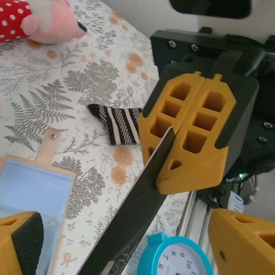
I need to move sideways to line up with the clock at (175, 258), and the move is 8 cm to the right.
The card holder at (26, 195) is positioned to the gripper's left.
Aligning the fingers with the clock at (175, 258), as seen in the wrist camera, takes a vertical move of 23 cm down.
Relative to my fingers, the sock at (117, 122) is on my left.
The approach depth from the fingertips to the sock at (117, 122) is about 32 cm.
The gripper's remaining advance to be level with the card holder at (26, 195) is 16 cm.
